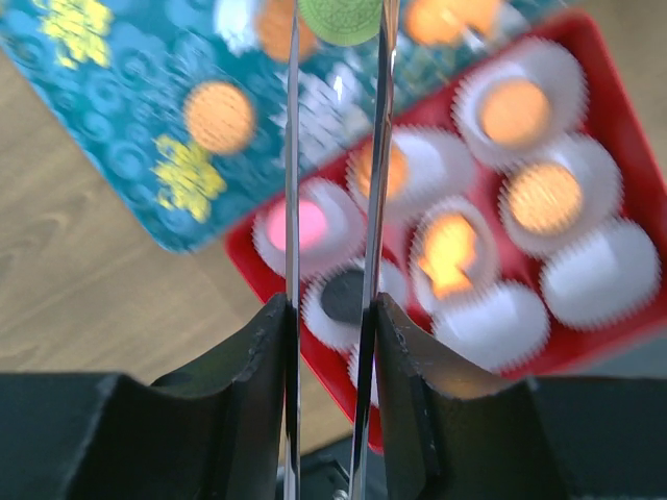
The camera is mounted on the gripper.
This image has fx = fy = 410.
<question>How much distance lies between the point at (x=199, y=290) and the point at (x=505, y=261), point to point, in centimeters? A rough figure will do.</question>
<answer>25cm</answer>
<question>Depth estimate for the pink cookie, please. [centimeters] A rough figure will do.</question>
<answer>30cm</answer>
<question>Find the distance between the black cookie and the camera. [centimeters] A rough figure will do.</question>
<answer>31cm</answer>
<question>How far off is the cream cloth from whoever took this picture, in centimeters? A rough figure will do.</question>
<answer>This image doesn't seem to have a cream cloth in it.</answer>
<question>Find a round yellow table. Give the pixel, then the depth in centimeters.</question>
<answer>I can't find the round yellow table in this picture.</answer>
